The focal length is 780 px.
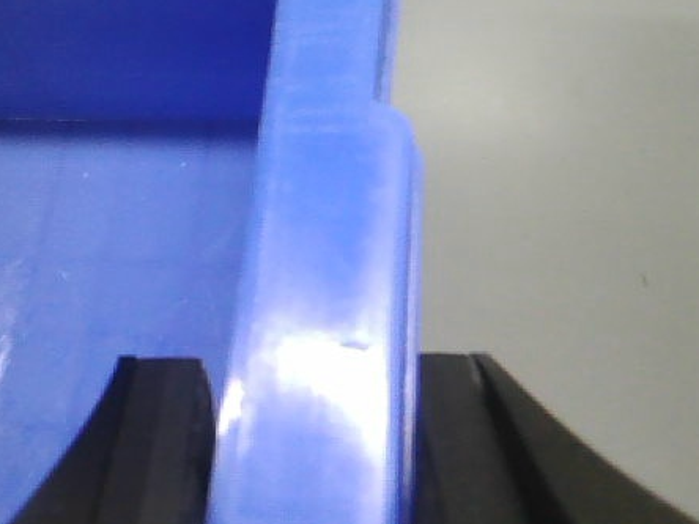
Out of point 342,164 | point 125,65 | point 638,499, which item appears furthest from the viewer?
point 125,65

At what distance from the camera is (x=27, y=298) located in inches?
10.77

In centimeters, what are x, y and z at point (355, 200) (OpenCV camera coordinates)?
(0.1, -0.8, 10.3)

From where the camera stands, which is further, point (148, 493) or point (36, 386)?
point (36, 386)

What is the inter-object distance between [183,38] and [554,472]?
19.0 centimetres

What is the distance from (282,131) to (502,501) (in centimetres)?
5.5

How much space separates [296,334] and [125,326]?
0.634ft

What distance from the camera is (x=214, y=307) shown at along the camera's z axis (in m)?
0.282

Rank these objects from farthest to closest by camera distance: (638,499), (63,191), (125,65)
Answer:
(63,191)
(125,65)
(638,499)

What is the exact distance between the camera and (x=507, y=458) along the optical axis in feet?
0.306

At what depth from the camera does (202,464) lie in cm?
9.4

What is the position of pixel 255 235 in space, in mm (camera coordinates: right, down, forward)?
(-12, -4, 103)

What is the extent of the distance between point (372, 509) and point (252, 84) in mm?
211

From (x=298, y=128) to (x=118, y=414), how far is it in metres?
0.045

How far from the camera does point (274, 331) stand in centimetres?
9.7

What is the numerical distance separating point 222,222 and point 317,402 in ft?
0.682

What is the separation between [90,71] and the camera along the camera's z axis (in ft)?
0.766

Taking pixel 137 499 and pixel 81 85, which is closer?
pixel 137 499

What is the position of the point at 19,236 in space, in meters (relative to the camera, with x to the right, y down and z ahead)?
(-0.126, -0.009, 0.291)

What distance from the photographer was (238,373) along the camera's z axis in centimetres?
9.4

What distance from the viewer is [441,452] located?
9.3cm

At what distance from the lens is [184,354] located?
11.20 inches

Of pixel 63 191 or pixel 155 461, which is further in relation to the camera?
pixel 63 191
